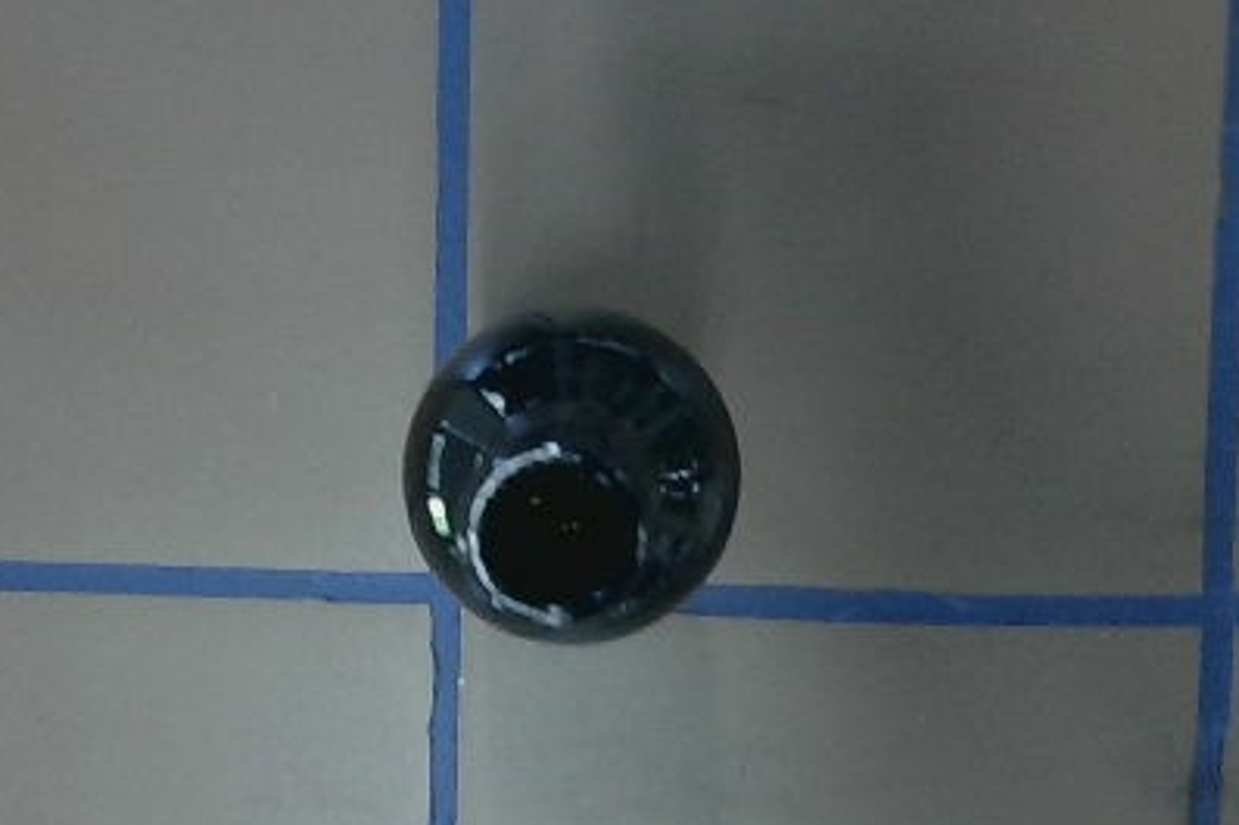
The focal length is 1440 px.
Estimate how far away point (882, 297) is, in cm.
44.4
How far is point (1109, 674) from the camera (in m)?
0.452
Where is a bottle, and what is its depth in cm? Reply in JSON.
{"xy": [571, 462], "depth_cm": 26.3}
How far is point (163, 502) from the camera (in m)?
0.456
